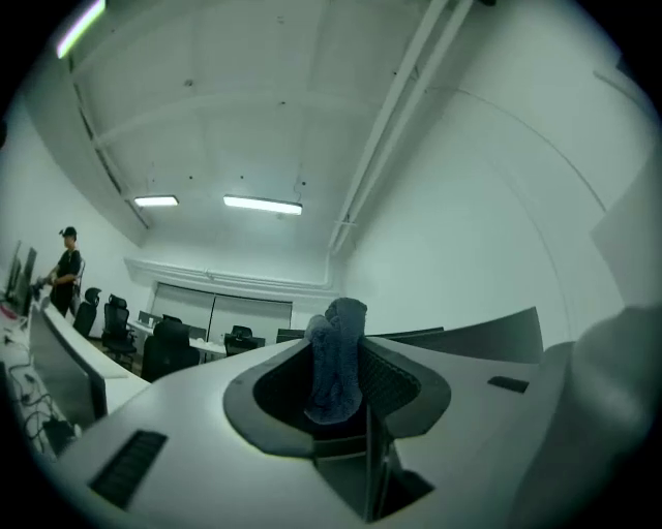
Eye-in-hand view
Input: Is the camera closer to the spot at pixel <296, 175> than to the spot at pixel <337, 126>?
1: Yes
2: No
Output: 2
Input: Is the camera closer to the spot at pixel <304, 186> than to the spot at pixel <457, 173>?
1: No
2: Yes
Output: 1
Input: Is the camera closer to the spot at pixel <265, 321> than to the spot at pixel <339, 141>?
1: Yes
2: No
Output: 2
Input: how far away is the spot at pixel <414, 254> from the camera in this shot
1: 1.33 meters
2: 0.29 meters
3: 0.62 meters
4: 0.14 meters
Output: 1
Input: need distance the spot at pixel <304, 186> to the spot at pixel <414, 254>
1: 1.99 meters
2: 10.34 meters
3: 5.97 meters
4: 3.45 meters
Output: 1
Input: Using depth, how far is the spot at pixel <296, 175> from the spot at pixel <337, 126>?
1: 0.94 meters
2: 0.52 meters
3: 1.70 meters
4: 3.07 meters
Output: 1
Input: Please estimate how far the spot at pixel <339, 141> lies from the spot at pixel <265, 321>.
1: 1.65 meters
2: 3.34 meters
Output: 2
